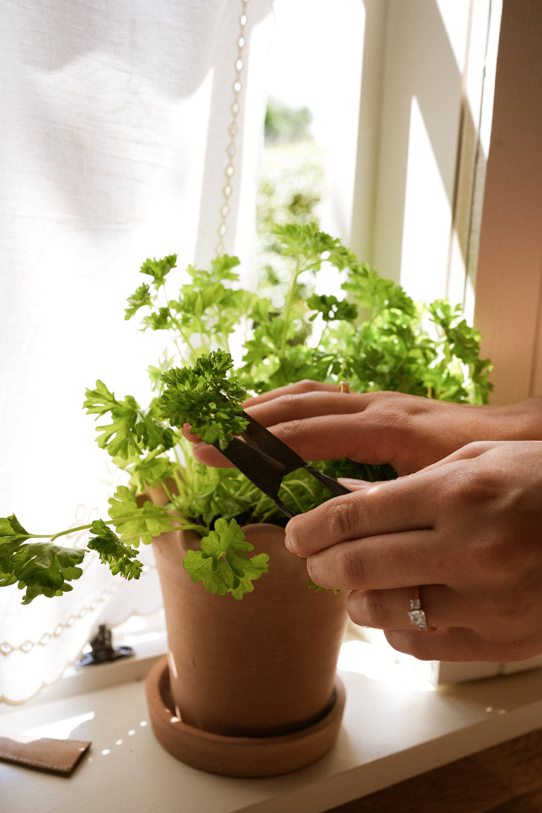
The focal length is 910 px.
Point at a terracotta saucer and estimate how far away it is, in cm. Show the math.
Pixel: (239, 746)
Endpoints: (151, 724), (328, 750)
Apparent span = √((328 - 151)² + (750 - 724)²) = 179 px
Physical span ≈ 11.7 cm
Distance from the camera = focal length · physical span / apparent span = 910 · 11.7 / 179 = 59.5 cm
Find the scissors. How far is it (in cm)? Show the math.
Pixel: (270, 462)
Endpoints: (216, 441), (349, 492)
Apparent span = √((349 - 216)² + (492 - 441)²) = 142 px
Physical span ≈ 7.5 cm
Distance from the camera = focal length · physical span / apparent span = 910 · 7.5 / 142 = 48.1 cm
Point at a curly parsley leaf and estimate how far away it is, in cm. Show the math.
Pixel: (205, 398)
Endpoints: (179, 367), (232, 435)
Apparent span = √((232 - 179)² + (435 - 367)²) = 86 px
Physical span ≈ 4.2 cm
Distance from the camera = focal length · physical span / apparent span = 910 · 4.2 / 86 = 44.4 cm
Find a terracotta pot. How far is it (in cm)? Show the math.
Pixel: (247, 660)
Endpoints: (244, 529), (262, 775)
Apparent span = √((262 - 244)² + (775 - 529)²) = 247 px
Physical span ≈ 15.9 cm
Distance from the camera = focal length · physical span / apparent span = 910 · 15.9 / 247 = 58.6 cm
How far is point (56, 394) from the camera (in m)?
0.60
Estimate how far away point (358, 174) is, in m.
0.78
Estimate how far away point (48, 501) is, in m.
0.61
